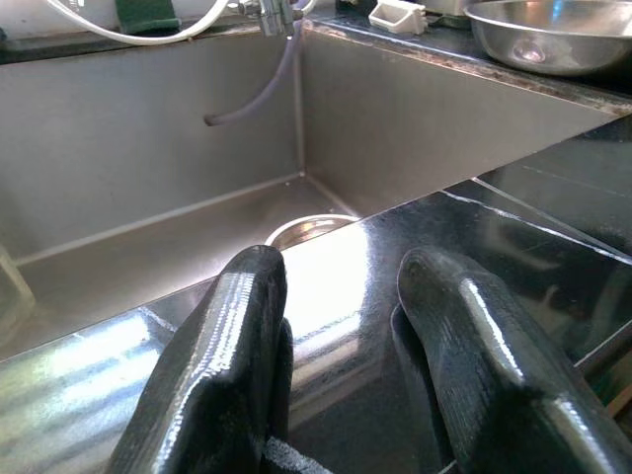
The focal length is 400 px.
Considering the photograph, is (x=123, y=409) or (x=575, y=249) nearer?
(x=123, y=409)

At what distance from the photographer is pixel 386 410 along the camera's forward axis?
0.08m

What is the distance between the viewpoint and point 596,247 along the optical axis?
0.414 ft

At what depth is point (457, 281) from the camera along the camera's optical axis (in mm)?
73

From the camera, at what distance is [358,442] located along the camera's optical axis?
3.05 inches

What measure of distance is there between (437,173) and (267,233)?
24.6cm

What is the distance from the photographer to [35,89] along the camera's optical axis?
410mm

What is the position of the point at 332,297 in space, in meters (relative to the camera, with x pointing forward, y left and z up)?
(0.112, -0.004, -0.017)

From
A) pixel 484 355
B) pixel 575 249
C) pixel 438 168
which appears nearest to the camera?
pixel 484 355

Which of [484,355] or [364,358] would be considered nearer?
[484,355]

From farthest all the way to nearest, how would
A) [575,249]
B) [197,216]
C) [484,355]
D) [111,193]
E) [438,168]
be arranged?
1. [197,216]
2. [111,193]
3. [438,168]
4. [575,249]
5. [484,355]

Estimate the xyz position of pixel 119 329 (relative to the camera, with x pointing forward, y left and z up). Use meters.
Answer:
(0.100, 0.051, -0.024)

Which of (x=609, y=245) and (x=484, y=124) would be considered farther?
(x=484, y=124)

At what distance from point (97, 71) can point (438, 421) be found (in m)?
0.49

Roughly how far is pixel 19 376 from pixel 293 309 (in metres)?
0.07

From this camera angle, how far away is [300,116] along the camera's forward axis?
0.58 metres

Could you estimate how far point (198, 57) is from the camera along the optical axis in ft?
1.57

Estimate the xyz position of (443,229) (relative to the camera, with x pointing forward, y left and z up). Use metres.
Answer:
(0.135, -0.043, 0.002)

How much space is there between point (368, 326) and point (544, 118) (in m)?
0.27

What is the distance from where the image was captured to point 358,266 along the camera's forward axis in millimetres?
123

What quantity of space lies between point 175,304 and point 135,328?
1.1 centimetres

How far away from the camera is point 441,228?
0.446 feet
